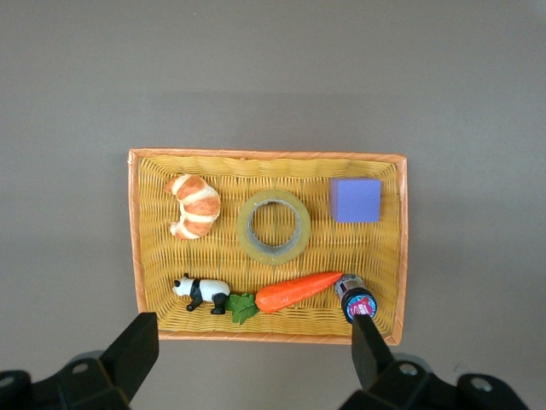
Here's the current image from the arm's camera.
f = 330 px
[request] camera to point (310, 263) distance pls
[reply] 21.4 inches
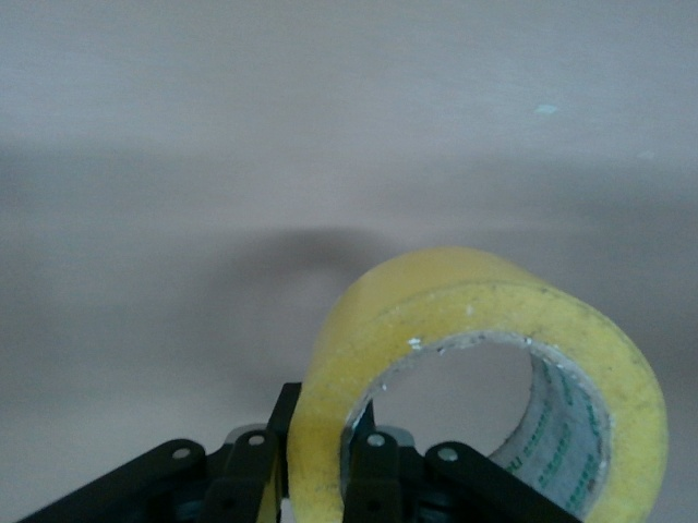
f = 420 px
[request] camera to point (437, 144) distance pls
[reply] 9.0 inches
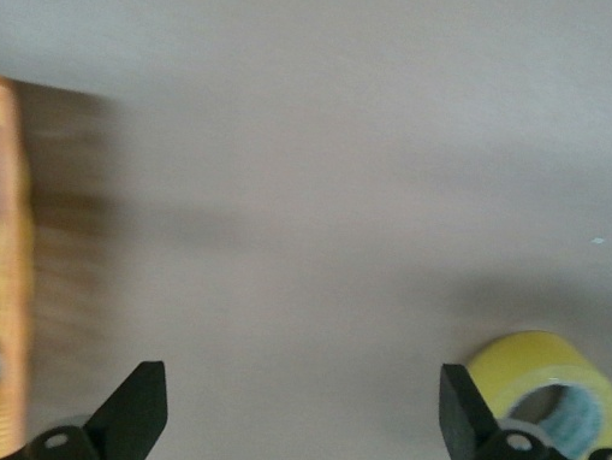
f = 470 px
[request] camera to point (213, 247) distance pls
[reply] 13.9 inches
